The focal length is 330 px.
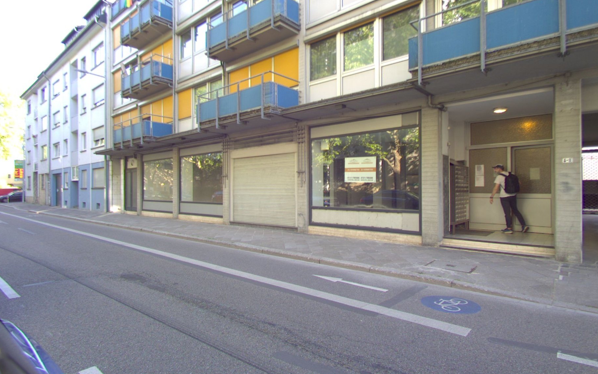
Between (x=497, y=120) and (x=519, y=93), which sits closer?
(x=519, y=93)

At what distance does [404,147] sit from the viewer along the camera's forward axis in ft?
51.2

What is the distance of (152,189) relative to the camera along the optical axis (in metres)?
18.7

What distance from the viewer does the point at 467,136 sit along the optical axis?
9651 millimetres

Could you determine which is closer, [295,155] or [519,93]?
[519,93]

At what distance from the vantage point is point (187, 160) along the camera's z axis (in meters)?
16.0

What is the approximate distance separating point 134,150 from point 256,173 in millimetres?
9627

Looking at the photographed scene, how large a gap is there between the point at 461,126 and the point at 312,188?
4.71 m

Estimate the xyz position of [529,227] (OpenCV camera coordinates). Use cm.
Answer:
(597, 102, 866)

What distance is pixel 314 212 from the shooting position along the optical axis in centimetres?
1034

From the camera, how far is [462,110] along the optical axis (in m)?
8.48

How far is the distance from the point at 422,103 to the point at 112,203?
781 inches

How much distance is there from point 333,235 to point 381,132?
3206mm

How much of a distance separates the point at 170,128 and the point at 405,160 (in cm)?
1153

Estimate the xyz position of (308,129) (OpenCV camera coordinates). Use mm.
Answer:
(292, -1800, 10507)

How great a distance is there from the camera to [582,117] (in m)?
6.15

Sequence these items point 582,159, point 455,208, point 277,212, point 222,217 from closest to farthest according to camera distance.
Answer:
point 582,159 < point 455,208 < point 277,212 < point 222,217

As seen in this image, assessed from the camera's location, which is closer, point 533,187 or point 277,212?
point 533,187

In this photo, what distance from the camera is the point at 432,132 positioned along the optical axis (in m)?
7.90

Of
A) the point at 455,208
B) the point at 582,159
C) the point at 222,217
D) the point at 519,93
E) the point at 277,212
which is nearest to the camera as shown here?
the point at 582,159

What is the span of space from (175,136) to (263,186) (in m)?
4.84

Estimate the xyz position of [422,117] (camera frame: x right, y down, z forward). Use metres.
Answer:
(3.01, -1.64, 8.04)

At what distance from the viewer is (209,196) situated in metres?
21.7
